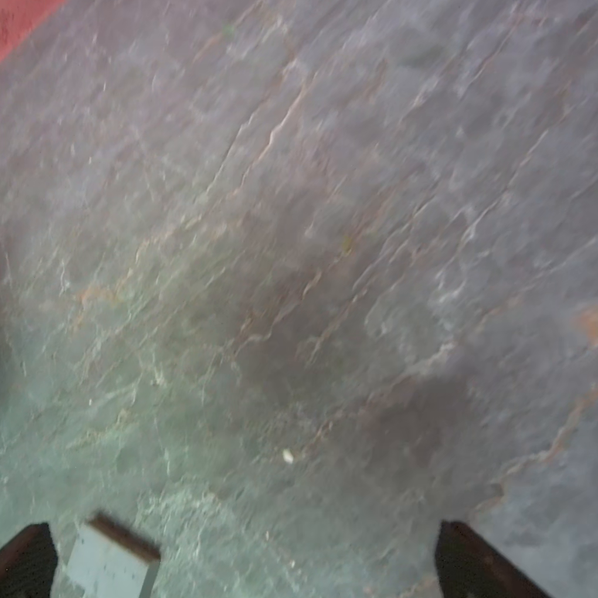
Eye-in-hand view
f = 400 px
How much more must the gripper move forward for its fingers to be level with the grey eraser in meters? A rough figure will do. Digits only.
Answer: 0.06
In end-effector terms, how much left/right and up/down until the tool tip points at the grey eraser in meters? A rough figure will do.
Answer: 0.06 left and 0.10 down
